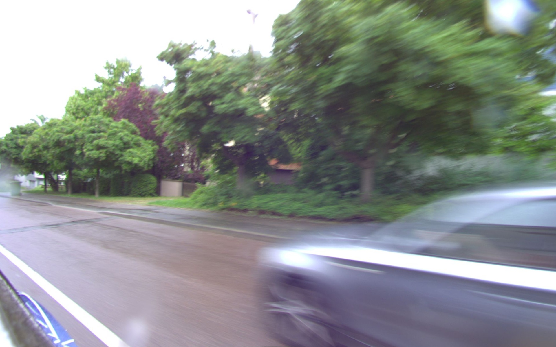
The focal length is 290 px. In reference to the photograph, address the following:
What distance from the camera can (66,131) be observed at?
17.6 m

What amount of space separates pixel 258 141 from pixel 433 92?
693cm

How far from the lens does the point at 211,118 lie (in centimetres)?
870

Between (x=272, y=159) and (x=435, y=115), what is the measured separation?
20.9 feet

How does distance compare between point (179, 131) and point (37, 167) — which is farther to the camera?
point (37, 167)

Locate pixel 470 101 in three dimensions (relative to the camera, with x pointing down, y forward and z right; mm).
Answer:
(-1467, 6140, 4180)

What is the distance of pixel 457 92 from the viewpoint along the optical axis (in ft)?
18.4

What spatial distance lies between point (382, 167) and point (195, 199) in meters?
7.67

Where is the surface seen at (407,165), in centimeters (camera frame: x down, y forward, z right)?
(-25, 1048, 485)

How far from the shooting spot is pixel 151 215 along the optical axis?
10.0m

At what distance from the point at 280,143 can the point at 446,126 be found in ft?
20.1

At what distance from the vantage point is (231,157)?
11714 millimetres

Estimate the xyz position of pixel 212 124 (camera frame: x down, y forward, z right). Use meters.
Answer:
(-1.50, 9.20, -1.95)

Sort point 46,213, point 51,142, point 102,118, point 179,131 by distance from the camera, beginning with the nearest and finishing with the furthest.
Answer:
point 179,131 < point 46,213 < point 51,142 < point 102,118

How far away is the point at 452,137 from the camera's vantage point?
23.2 feet

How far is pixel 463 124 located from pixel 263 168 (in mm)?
7041

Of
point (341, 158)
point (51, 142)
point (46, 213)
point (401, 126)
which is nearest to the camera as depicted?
point (401, 126)

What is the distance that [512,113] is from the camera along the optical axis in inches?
336

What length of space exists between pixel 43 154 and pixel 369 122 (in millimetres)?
20041

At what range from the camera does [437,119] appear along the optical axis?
6467 mm

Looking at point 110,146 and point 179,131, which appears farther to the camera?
point 110,146

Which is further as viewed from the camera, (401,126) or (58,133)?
(58,133)

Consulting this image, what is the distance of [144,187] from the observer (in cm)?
2005
